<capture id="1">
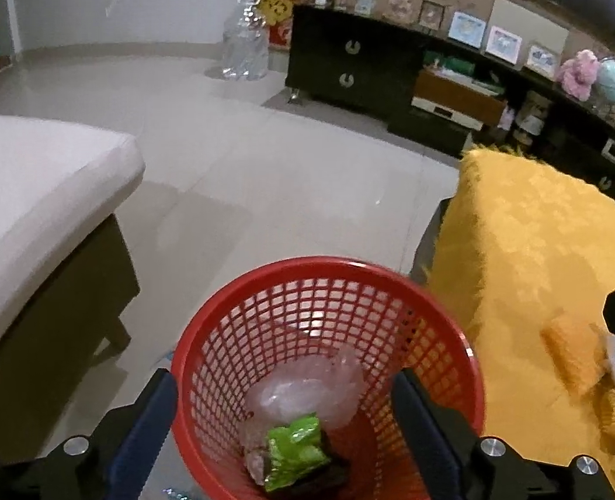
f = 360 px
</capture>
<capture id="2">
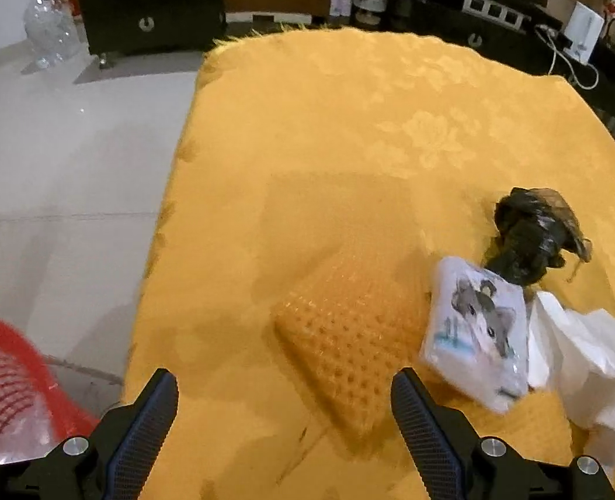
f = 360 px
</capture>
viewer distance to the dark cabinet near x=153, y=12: 93.1 centimeters.
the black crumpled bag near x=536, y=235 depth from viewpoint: 18.5 centimeters.
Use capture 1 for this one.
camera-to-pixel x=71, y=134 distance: 35.5 centimeters.
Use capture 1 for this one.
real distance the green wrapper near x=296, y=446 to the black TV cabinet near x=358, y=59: 130.0 centimeters.
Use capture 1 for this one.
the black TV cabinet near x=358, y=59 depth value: 120.9 centimeters.
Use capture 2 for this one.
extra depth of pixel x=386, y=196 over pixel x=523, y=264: 4.4 centimeters.
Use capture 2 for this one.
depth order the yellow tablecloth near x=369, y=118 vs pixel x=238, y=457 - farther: The yellow tablecloth near x=369, y=118.
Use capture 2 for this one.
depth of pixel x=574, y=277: 21.7 centimeters.
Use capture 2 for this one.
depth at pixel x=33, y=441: 17.3 centimeters.
